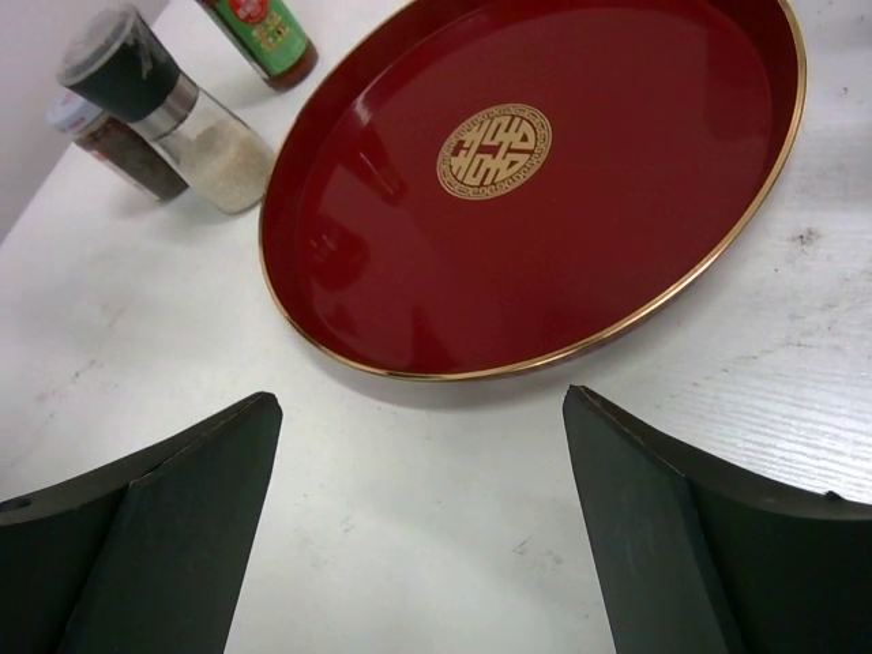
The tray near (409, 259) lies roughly 16.5 cm from the fingertips.
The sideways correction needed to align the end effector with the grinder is 16.2 cm to the left.
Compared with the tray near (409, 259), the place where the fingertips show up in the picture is lower.
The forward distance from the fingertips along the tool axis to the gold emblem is 19.9 cm.
